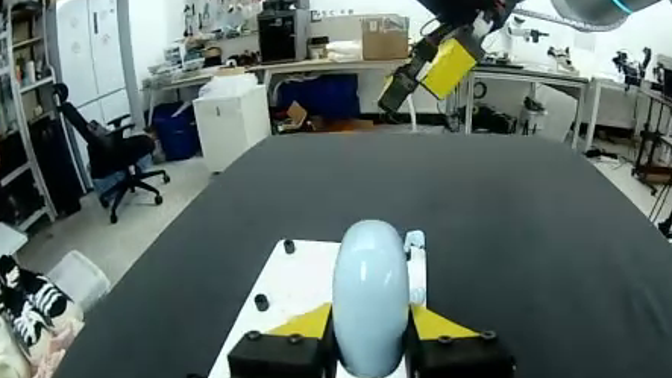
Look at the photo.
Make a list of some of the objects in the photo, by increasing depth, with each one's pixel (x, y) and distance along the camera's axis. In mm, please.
- black office chair: [111, 152]; 1683 mm
- white cabinet: [226, 126]; 2055 mm
- cardboard box: [383, 37]; 2207 mm
- blue plastic bin: [178, 135]; 2557 mm

